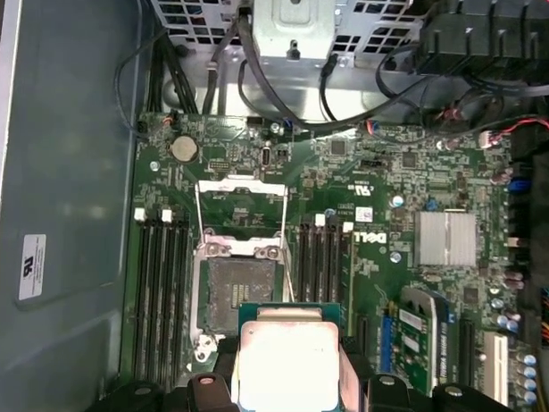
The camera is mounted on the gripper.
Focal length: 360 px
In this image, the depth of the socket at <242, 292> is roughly 0.272 metres.
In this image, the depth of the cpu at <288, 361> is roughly 0.149 metres.
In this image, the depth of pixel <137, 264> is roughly 0.273 metres.
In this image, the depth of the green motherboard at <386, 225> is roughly 0.283 metres.
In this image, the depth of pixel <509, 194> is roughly 0.287 metres.
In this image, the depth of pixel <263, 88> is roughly 0.232 metres.
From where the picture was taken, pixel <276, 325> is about 0.150 metres away.
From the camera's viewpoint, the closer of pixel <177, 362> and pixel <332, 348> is pixel <332, 348>.
